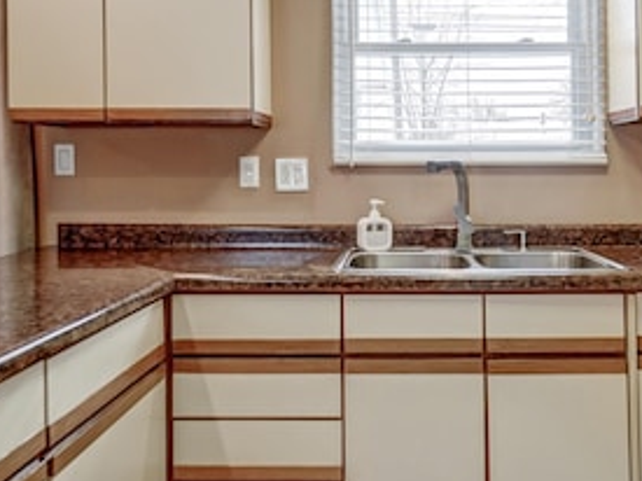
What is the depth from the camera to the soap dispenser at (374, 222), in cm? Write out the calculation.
Edges: (374, 198), (374, 251)
Real size across the line of sight ≈ 18.0 cm
Size in pixels = 251 − 198 = 53 px
Focal length ≈ 670 px
Depth = focal length × real size / size in pixels = 670 × 18.0 / 53 = 227.5 cm
